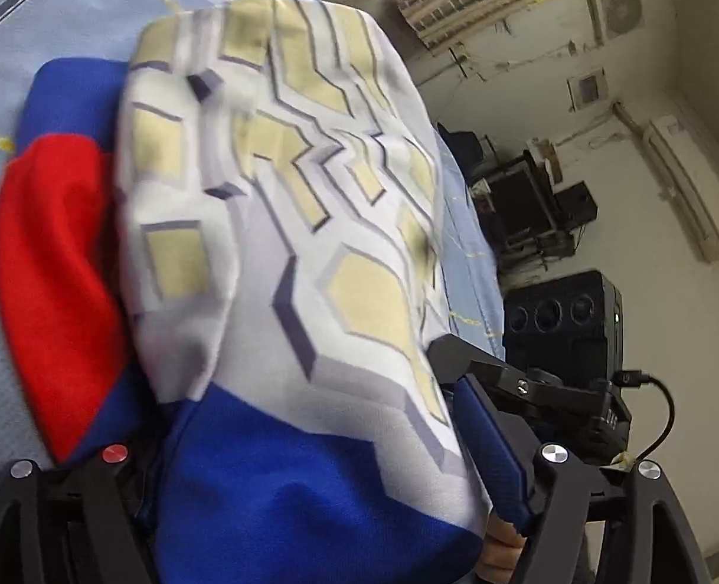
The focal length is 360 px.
Which object lies further away from the lens, the spot at pixel <437, 11> or the spot at pixel <605, 46>?
=> the spot at pixel <605, 46>
Does the gap between the lens and the spot at pixel <571, 432> exceed 0.1 m?
=> yep
If you measured from the camera, how much farther would the spot at pixel <522, 187> be than the spot at pixel <639, 348> (meters)?
=> approx. 0.39 m
What's the 3D distance the spot at pixel <437, 11> to the spot at pixel <571, 432> (meters)?
=> approx. 1.36 m
What's the depth to the spot at pixel <451, 3> (meters)?
=> approx. 0.95 m
how far away is the spot at pixel <512, 53> from the camera in this shot
Answer in meters.
=> approx. 1.32 m
